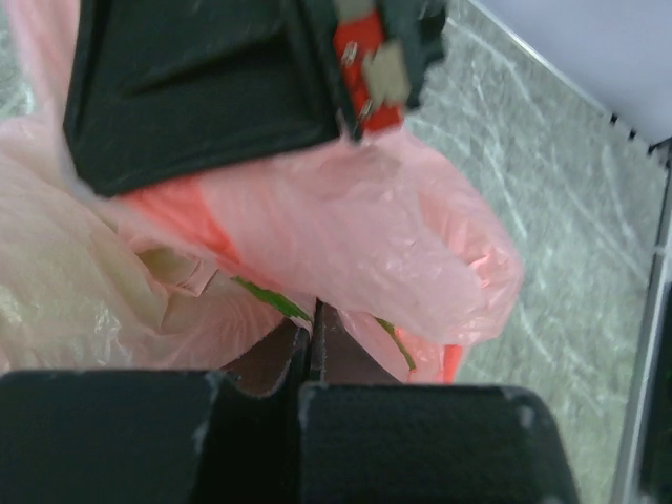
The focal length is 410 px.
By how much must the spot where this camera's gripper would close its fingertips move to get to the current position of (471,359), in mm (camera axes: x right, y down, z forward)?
(103, 56, 139)

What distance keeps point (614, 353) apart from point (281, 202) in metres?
0.348

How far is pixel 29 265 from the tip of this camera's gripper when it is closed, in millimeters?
132

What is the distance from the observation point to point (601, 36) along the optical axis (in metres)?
0.420

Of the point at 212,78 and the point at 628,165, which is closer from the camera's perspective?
the point at 212,78

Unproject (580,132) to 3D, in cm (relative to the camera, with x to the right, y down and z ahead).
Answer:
(24.3, -12.0, 40.2)

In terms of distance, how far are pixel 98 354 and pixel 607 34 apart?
1.725 ft

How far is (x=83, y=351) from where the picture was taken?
0.182 m

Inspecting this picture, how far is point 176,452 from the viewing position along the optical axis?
0.030m

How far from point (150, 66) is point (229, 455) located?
8.5cm

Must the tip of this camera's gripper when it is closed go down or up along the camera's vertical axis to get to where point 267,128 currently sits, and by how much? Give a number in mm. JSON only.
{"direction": "up", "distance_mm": 45}

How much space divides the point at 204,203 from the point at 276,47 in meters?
0.052

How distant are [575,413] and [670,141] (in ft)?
1.203

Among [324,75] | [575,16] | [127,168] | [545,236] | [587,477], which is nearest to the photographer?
[324,75]

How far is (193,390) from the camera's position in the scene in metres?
0.033

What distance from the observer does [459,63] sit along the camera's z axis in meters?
0.366

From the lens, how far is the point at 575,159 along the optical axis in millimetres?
388

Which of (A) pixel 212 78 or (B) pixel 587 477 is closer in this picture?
(A) pixel 212 78

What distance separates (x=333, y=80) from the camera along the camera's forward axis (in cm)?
7.4

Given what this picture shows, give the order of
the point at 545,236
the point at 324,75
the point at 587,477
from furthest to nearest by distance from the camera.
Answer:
the point at 545,236 → the point at 587,477 → the point at 324,75

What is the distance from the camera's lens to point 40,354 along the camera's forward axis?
17.8 centimetres

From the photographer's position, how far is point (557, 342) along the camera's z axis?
1.051 ft

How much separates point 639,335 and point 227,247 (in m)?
0.386

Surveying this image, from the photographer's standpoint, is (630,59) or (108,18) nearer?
(108,18)

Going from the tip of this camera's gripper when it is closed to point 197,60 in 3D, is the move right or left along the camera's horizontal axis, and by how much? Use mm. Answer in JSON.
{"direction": "left", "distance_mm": 23}

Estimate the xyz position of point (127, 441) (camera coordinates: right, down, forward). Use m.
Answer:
(-0.016, 0.014, 0.031)

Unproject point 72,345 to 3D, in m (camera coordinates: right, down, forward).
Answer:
(-0.116, 0.041, 0.181)
